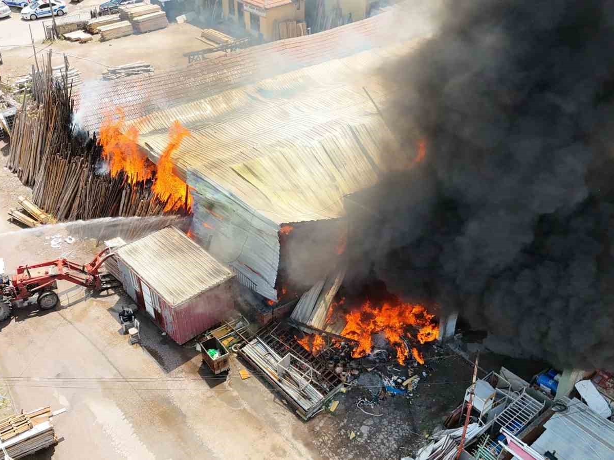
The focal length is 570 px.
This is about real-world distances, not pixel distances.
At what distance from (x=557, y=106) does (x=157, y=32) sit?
1244 inches

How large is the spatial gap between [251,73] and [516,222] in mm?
15233

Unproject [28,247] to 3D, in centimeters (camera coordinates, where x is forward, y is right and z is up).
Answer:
(2041, -1011, -62)

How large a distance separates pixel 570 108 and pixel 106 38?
3223cm

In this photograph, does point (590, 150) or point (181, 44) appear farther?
point (181, 44)

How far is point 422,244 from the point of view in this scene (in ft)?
55.9

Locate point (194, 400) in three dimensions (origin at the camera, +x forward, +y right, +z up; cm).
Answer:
(1517, -301, -457)

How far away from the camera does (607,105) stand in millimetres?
15123

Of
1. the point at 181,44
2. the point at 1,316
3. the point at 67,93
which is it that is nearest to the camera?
the point at 1,316

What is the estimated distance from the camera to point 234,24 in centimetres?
3952

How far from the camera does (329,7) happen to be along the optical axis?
122 ft

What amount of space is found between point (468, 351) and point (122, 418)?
32.5ft

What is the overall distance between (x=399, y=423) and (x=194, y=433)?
5271 millimetres

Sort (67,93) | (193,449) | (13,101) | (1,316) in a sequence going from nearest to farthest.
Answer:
(193,449) < (1,316) < (67,93) < (13,101)

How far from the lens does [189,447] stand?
14040mm

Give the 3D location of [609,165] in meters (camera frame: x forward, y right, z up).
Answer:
(16.19, 8.42, 1.81)

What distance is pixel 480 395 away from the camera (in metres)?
14.8

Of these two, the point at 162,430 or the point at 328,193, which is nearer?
the point at 162,430

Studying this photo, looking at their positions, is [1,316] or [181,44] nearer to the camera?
[1,316]

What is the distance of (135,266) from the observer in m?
17.0

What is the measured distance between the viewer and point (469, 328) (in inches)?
692

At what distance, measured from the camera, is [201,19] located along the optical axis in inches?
1643

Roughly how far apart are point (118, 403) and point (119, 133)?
10.6 metres
